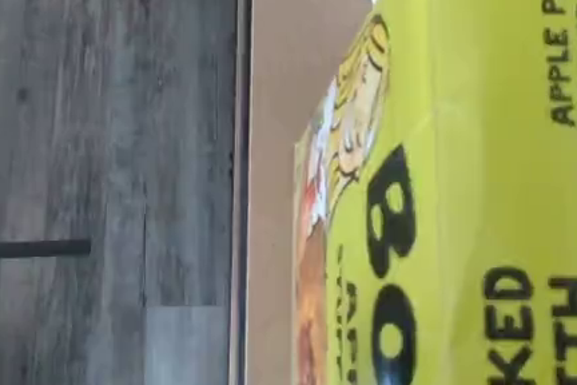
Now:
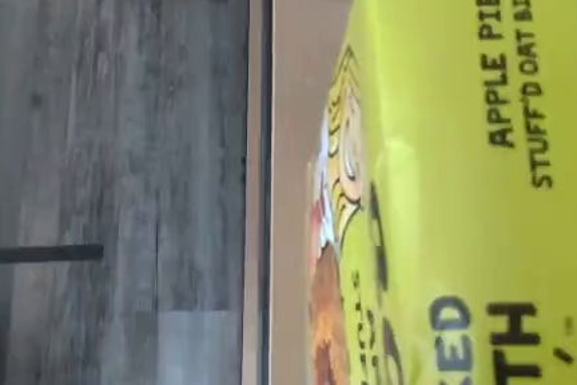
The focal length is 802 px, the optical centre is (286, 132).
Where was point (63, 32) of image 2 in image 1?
[50, 26]
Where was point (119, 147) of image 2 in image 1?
[107, 142]
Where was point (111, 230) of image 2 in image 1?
[98, 225]
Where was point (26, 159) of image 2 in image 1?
[12, 154]
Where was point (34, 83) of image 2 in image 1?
[20, 77]
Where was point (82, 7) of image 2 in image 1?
[69, 1]
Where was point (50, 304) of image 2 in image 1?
[36, 299]
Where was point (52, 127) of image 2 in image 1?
[39, 122]
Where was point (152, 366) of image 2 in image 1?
[140, 362]
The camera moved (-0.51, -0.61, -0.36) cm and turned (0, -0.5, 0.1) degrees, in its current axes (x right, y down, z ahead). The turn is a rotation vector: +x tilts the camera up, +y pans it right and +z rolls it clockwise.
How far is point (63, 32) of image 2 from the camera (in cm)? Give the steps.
Match in image 1: (50, 26)
Lens distortion: small
Without the rotation = (50, 26) rotated by (0, 0.5, -0.1) degrees = (57, 27)
Disparity in x = 57 − 63 = -6 px, too small to triangulate
Depth by eye ≈ 106.6 cm
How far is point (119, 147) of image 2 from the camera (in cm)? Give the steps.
Match in image 1: (107, 142)
Lens distortion: small
Without the rotation = (107, 142) rotated by (0, 0.5, -0.1) degrees = (114, 142)
Disparity in x = 114 − 119 = -5 px, too small to triangulate
Depth by eye ≈ 102.3 cm
